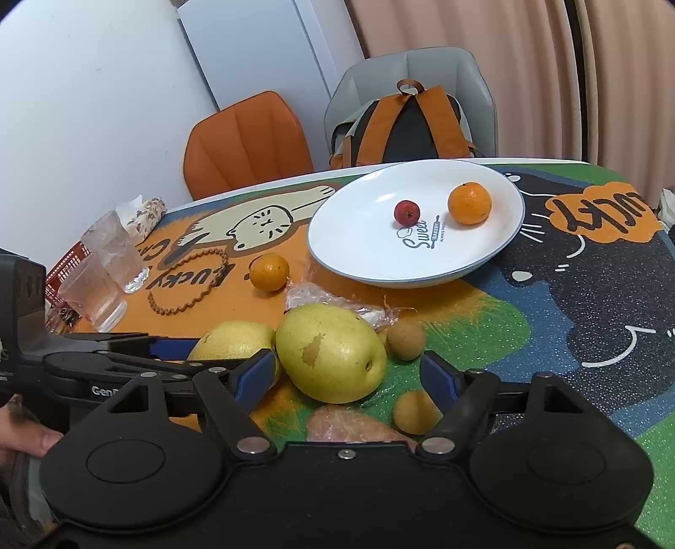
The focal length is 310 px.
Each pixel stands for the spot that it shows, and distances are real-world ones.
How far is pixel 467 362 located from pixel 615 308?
13.3 cm

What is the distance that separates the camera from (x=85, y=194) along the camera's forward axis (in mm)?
682

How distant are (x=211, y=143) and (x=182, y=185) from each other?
0.195 meters

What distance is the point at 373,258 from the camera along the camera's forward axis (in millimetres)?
298

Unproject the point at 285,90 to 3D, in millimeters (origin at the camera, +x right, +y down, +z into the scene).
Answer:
(-228, -693, 1000)

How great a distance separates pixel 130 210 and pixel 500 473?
0.851 meters

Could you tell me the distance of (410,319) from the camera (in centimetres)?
24.2

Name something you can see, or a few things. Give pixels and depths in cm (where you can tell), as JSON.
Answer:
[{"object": "white plate", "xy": [363, 262]}, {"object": "orange chair", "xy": [245, 144], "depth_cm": 106.4}, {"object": "small red fruit", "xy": [407, 212], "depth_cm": 30.9}]

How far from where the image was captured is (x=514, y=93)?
3.604ft

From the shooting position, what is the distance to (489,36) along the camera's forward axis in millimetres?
952

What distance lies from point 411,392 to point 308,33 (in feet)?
3.688

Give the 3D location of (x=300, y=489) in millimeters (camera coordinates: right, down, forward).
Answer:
(-8, 37, 45)

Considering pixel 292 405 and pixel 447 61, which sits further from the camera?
pixel 447 61

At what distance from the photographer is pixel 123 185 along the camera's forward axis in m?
0.808

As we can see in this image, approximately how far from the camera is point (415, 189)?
352 millimetres

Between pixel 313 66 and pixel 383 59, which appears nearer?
pixel 383 59

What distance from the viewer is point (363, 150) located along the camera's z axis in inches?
27.22

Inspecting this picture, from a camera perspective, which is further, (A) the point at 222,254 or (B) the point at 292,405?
(A) the point at 222,254
